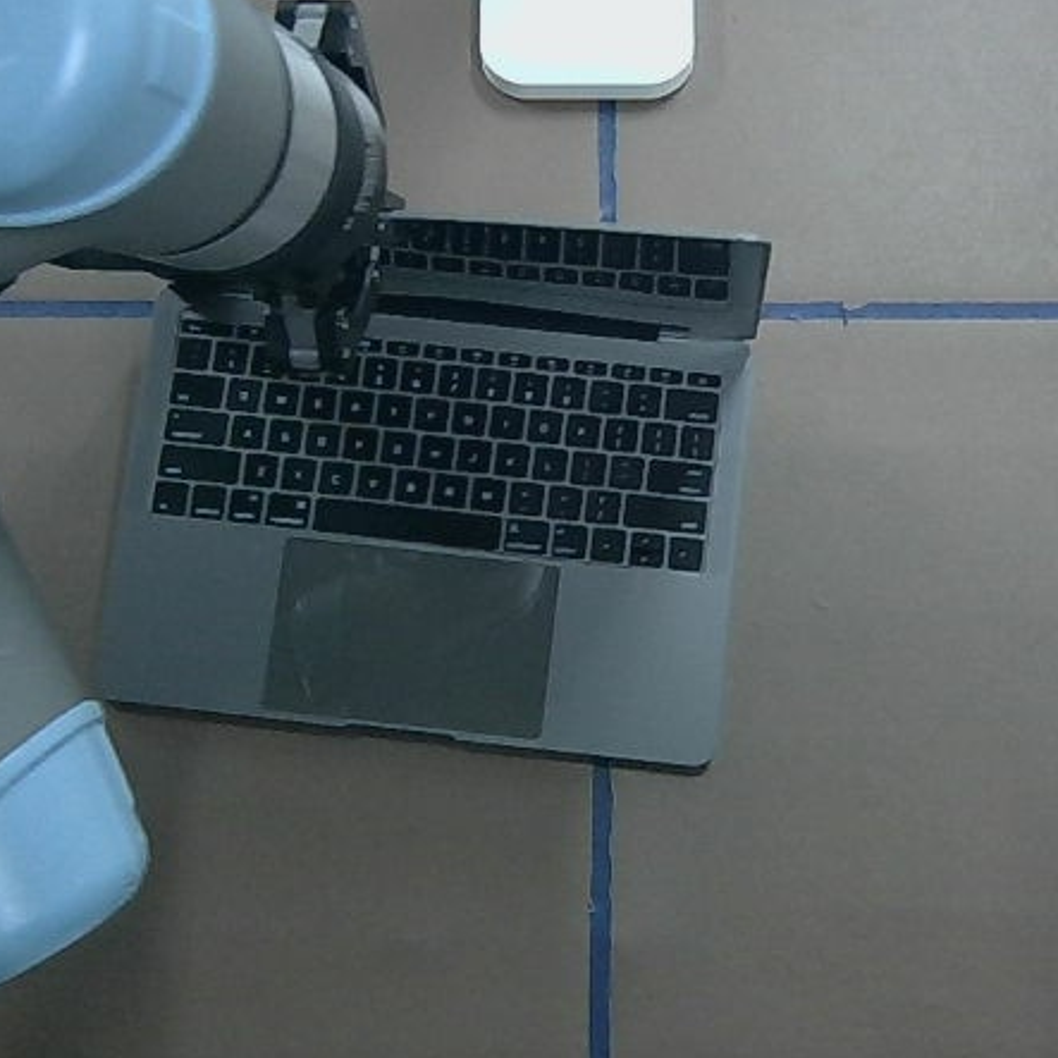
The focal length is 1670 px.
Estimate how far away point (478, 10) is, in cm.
94.3
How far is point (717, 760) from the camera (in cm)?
81.2
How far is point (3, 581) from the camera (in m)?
0.394
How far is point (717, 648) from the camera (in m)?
0.822
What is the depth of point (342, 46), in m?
0.568
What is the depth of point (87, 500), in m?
0.858
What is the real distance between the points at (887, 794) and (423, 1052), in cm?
24.8
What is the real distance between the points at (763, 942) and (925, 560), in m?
0.209
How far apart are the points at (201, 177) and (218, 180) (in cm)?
1.0
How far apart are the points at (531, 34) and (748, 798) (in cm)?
44.0
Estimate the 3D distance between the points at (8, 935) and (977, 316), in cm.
64.8
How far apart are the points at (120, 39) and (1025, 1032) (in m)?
0.617
